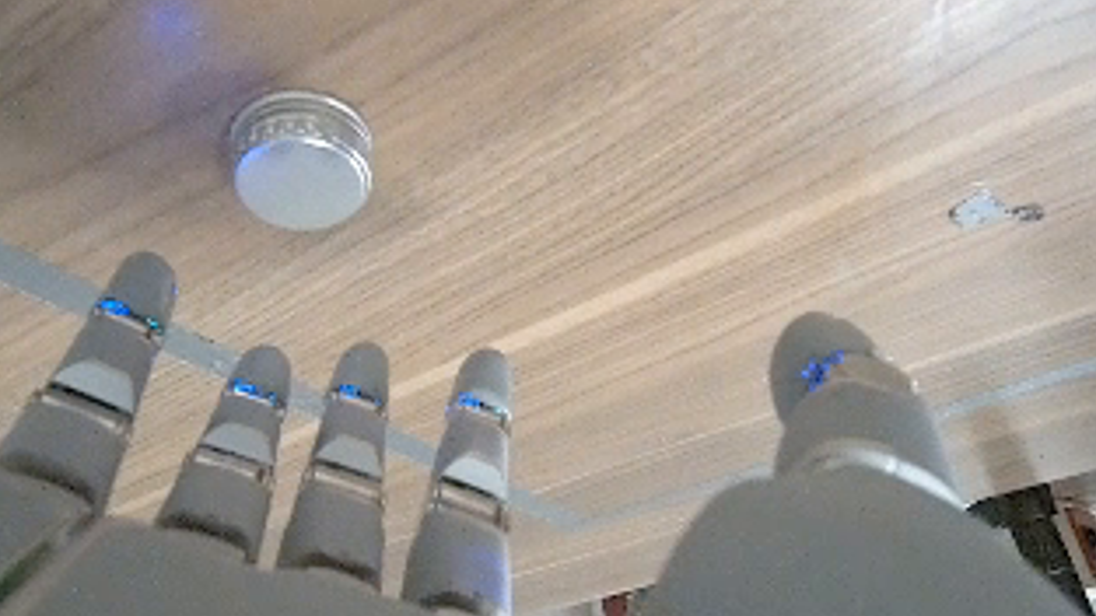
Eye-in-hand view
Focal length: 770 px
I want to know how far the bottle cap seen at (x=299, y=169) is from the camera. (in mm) 202 mm
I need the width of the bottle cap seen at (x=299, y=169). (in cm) 3.5 cm
